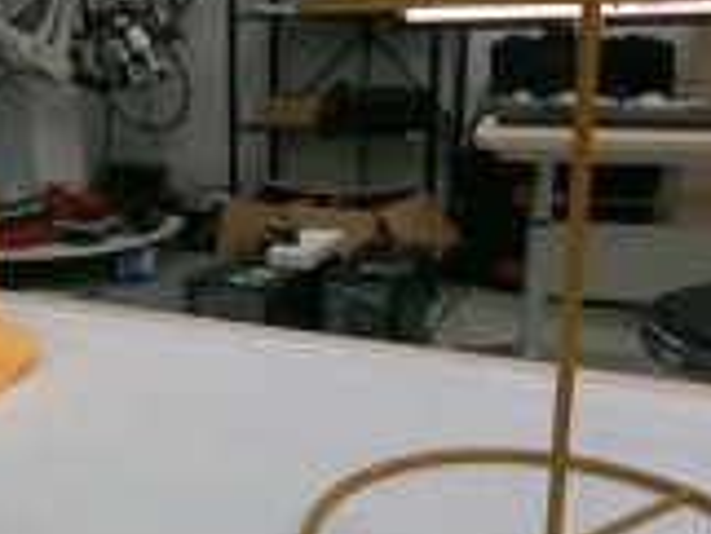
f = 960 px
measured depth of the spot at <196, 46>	3.50 meters
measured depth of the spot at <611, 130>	1.53 meters
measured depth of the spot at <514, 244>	2.96 meters
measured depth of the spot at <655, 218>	2.69 meters
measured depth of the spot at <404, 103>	3.13 meters
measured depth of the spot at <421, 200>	2.93 meters
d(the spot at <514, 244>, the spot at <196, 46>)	1.38 meters
